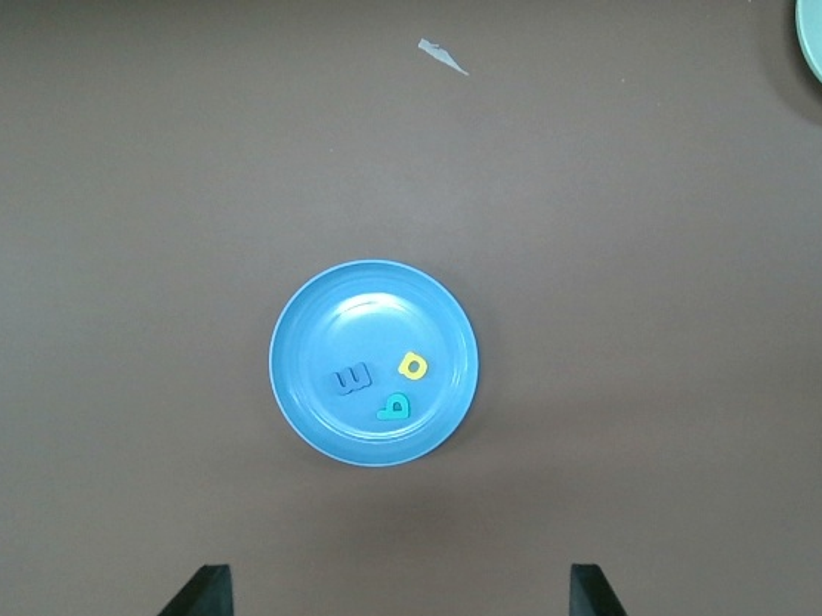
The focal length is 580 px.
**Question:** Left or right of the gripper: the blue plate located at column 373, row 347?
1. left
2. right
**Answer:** 1.

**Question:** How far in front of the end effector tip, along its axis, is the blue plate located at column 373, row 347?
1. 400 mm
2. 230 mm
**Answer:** 1.

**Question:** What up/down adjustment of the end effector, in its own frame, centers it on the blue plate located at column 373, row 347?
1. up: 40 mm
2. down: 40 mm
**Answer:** 1.

